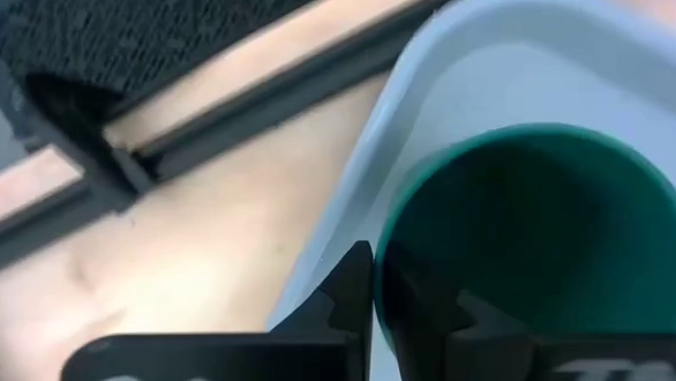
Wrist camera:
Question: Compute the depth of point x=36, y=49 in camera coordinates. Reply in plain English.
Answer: Looking through the camera, point x=36, y=49 is about 489 mm away.

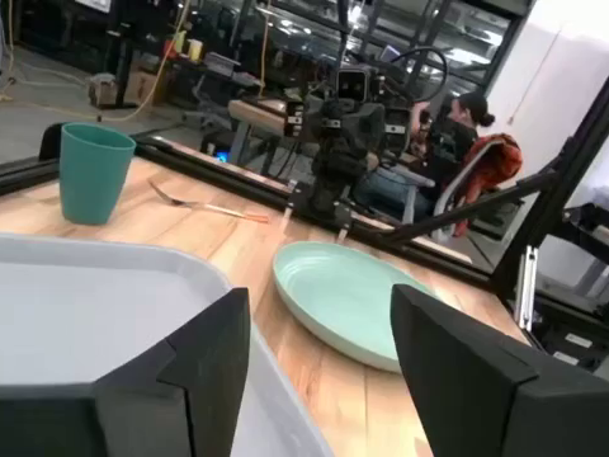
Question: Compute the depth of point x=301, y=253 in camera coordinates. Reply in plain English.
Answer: Looking through the camera, point x=301, y=253 is about 571 mm away.

